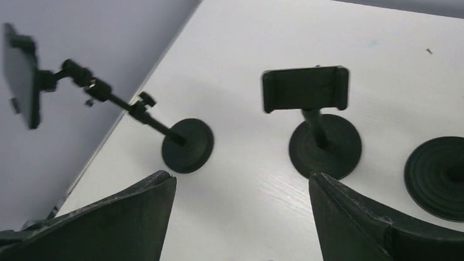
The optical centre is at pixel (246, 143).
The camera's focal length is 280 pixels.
Find the dark phone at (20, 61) in the camera frame (x right, y down, z forward) and report its coordinates in cm. (-23.5, -8.5, 28.2)
